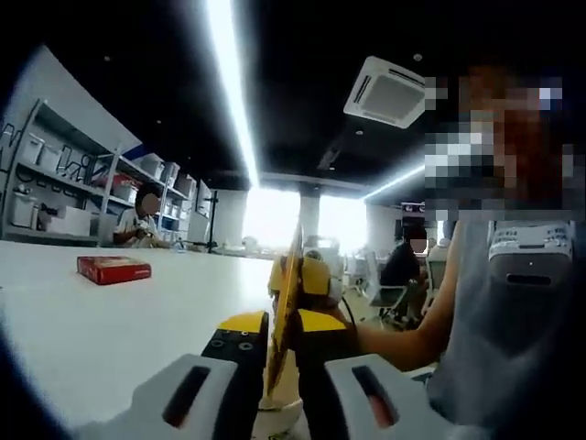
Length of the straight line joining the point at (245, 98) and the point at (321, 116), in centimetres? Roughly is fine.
Best guess: 112 centimetres.
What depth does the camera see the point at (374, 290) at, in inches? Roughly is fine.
That's 68 inches.
